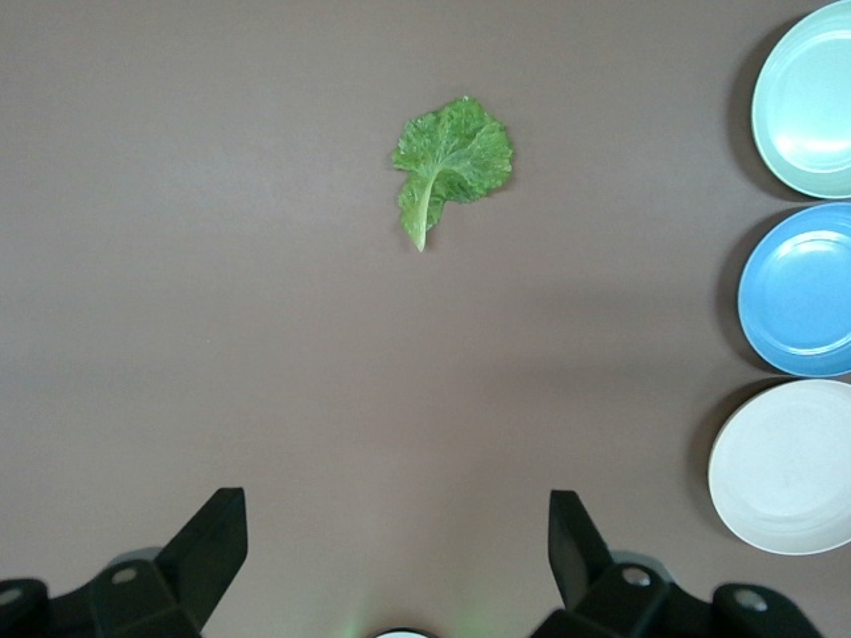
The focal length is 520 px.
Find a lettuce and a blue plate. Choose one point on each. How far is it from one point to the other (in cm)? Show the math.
Lettuce: at (454, 152), depth ≈ 56.7 cm
Blue plate: at (795, 278), depth ≈ 58.7 cm
Difference across the image ≈ 41.7 cm
Depth difference = 58.7 - 56.7 = 2.0 cm
Total distance = √(difference across the image² + depth difference²) = √(41.7² + 2.0²) = 41.7 cm
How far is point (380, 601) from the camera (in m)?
0.694
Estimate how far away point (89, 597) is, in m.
0.100
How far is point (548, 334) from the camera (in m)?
0.620
